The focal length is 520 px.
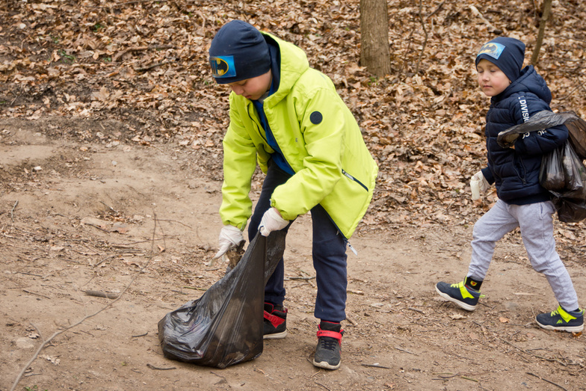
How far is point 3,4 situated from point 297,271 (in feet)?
26.0

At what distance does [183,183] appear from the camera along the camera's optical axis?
6124 mm

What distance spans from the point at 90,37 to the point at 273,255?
24.2ft

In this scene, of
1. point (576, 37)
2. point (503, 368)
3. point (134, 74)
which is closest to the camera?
point (503, 368)

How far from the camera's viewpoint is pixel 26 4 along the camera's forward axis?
9.20 metres

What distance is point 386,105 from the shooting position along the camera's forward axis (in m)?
7.70

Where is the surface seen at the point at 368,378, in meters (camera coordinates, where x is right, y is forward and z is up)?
(0.42, 2.86, -1.02)

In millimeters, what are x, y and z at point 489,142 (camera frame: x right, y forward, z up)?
(1390, 3639, 374)

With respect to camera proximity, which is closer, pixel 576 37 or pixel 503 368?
pixel 503 368

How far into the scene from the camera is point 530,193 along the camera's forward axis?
3.47 meters

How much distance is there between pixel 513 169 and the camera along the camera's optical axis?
3491mm

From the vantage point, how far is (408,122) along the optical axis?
24.1 ft

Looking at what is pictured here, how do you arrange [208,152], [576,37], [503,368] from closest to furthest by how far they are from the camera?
[503,368]
[208,152]
[576,37]

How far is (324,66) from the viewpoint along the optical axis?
8.64 metres

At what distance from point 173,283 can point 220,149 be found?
3.24m

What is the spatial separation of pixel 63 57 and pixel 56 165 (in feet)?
10.4

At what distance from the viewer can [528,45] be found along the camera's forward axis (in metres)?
9.76

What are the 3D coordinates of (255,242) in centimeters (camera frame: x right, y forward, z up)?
(-19, 266, -24)

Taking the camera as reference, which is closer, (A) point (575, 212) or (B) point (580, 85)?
(A) point (575, 212)

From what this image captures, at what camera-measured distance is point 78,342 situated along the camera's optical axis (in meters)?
2.63

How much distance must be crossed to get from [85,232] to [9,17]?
6.30 meters

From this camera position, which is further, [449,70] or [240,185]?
[449,70]

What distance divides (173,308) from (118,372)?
3.01ft
